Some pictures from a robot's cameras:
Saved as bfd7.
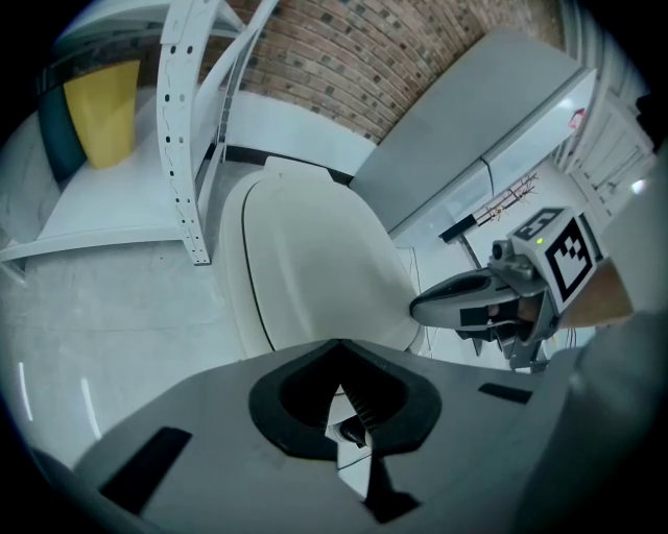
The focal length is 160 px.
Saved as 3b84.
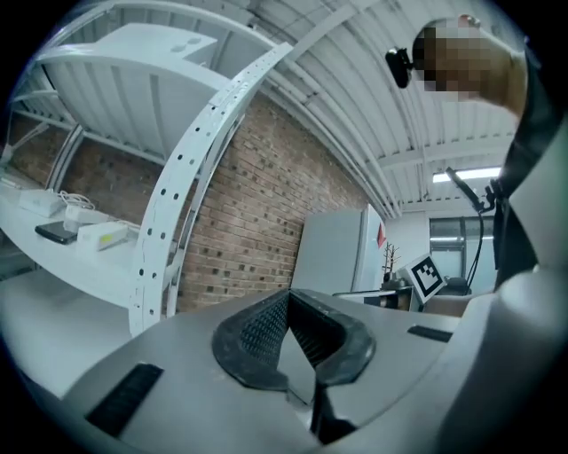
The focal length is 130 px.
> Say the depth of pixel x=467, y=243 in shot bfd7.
Maybe 108.5 in.
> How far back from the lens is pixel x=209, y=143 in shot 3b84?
Close to 7.3 in.
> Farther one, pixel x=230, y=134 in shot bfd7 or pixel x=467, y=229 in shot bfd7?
Pixel x=467, y=229 in shot bfd7 sits farther back.
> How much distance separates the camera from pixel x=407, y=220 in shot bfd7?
It's roughly 30.3 in from the lens.
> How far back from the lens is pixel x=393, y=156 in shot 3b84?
I'd estimate 66.6 in.
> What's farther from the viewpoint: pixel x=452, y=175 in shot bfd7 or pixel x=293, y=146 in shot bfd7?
Pixel x=293, y=146 in shot bfd7 is deeper.
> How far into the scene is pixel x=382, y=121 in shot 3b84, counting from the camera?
50.0 in from the camera.
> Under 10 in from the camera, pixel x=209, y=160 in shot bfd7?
No.
